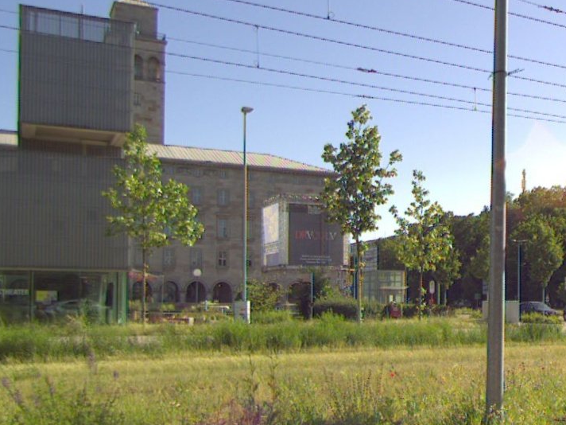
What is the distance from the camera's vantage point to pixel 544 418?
753 centimetres

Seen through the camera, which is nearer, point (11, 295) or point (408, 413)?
point (408, 413)

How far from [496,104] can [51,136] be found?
34.8 metres

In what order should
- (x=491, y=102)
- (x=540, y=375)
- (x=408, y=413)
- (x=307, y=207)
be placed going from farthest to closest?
(x=307, y=207) → (x=540, y=375) → (x=408, y=413) → (x=491, y=102)

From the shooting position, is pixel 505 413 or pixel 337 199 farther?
pixel 337 199

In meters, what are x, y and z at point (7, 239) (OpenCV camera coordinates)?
(-11.39, 1.19, 35.72)

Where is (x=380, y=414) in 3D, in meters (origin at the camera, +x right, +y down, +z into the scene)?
(0.99, 1.97, 7.80)

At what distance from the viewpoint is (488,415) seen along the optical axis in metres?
7.16

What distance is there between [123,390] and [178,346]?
6.14 m

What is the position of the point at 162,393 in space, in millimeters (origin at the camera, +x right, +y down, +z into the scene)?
(-1405, 2083, 9589)

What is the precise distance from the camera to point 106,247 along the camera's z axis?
121ft

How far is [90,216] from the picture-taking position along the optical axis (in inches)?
1450

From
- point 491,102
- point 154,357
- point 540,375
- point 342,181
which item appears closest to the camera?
point 491,102

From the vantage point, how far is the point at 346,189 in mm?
20377

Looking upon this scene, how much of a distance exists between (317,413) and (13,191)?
3056 centimetres

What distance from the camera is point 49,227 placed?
36320mm

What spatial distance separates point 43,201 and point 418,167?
1691cm

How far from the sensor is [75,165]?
36.8m

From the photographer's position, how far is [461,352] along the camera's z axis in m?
14.7

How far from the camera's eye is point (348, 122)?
20299 mm

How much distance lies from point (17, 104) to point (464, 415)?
3234 centimetres

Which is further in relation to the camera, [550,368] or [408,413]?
[550,368]

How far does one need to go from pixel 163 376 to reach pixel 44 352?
14.8 feet
